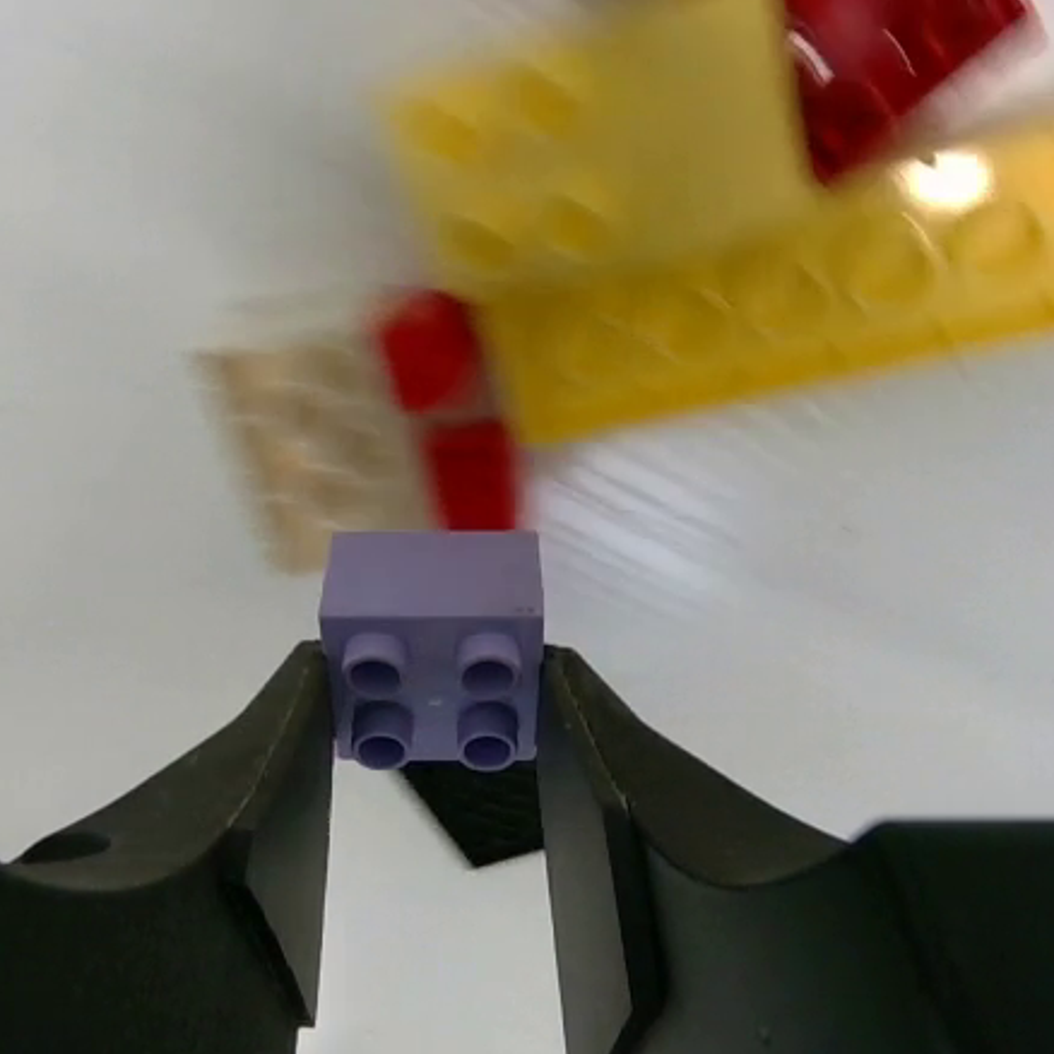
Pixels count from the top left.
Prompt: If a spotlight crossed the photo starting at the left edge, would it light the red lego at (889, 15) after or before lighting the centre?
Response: After.

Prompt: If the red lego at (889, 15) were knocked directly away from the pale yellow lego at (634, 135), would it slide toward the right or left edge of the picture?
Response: Right.

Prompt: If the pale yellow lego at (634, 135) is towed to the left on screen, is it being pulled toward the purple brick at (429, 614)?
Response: Yes.

